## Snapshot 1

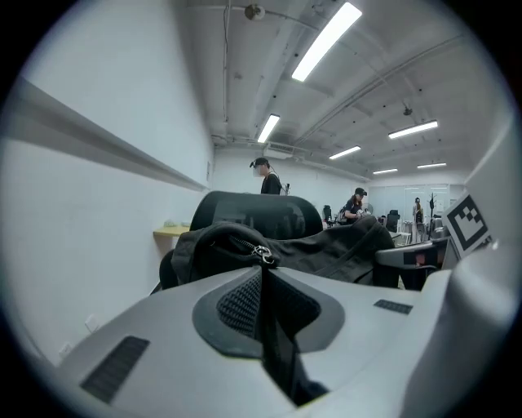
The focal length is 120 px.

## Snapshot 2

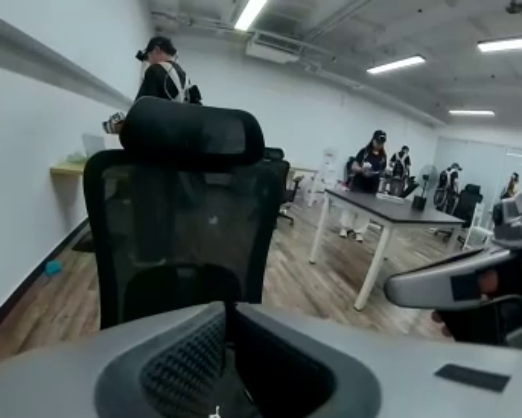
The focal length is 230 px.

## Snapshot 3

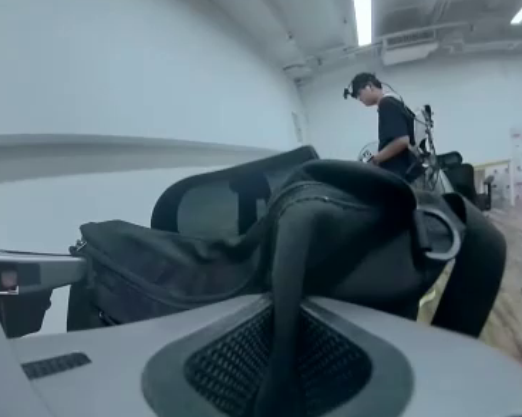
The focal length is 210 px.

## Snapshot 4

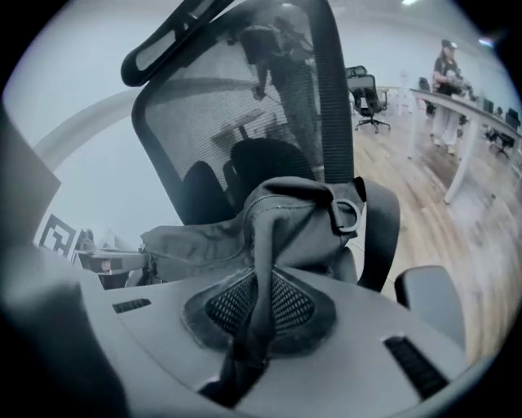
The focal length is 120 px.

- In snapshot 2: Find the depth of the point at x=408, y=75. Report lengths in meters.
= 4.46
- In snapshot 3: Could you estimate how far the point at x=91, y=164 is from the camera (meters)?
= 0.94
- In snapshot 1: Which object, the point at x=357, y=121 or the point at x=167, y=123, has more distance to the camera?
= point at x=357, y=121
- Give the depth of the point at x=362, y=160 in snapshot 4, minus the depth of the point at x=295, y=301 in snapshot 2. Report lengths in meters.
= -0.51
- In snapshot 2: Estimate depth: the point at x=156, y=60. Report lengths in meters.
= 1.29
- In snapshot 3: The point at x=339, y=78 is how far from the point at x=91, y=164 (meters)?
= 4.14
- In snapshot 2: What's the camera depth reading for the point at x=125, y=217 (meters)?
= 0.48
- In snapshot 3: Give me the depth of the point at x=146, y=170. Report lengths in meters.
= 1.23
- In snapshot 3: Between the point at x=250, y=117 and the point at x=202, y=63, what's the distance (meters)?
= 0.78
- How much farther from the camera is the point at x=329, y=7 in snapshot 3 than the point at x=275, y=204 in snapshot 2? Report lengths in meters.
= 1.45
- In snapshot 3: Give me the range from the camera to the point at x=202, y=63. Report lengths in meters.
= 1.58
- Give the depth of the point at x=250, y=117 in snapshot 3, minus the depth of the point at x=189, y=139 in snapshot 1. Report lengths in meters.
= 0.51
